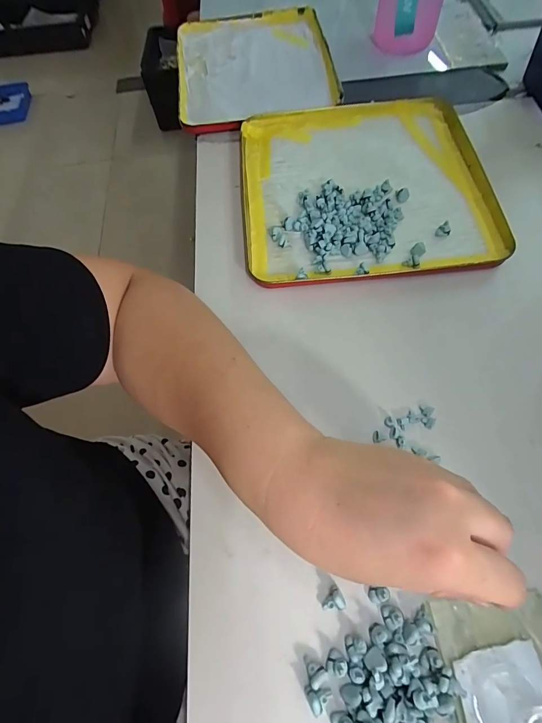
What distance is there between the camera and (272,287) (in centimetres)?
33.2

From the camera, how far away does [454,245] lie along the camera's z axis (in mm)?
339

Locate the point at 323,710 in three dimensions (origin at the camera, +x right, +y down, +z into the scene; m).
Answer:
(0.029, 0.197, 0.206)

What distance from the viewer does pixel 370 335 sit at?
31.0 cm

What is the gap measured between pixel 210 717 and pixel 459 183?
1.580 feet

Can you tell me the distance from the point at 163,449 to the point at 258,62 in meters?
0.55

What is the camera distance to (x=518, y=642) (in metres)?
0.21

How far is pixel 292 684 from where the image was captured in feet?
0.70

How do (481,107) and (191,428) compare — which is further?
(481,107)

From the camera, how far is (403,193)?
1.210 ft

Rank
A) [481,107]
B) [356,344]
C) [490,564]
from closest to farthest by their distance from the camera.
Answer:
[490,564]
[356,344]
[481,107]

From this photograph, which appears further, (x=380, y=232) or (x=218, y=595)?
(x=380, y=232)

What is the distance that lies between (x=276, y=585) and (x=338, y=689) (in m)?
0.06

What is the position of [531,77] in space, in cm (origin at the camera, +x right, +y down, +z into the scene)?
(32.2, -35.1, 45.1)

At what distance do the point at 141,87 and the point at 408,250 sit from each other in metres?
2.45

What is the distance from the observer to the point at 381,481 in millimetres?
169

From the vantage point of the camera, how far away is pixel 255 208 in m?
0.38

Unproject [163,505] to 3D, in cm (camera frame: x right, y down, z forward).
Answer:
(-11.5, 15.3, 38.9)

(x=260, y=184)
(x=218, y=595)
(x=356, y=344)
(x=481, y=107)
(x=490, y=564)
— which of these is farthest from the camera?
(x=481, y=107)

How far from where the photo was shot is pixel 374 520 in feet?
0.51

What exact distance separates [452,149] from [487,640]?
0.44 meters

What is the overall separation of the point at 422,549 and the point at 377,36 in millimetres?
658
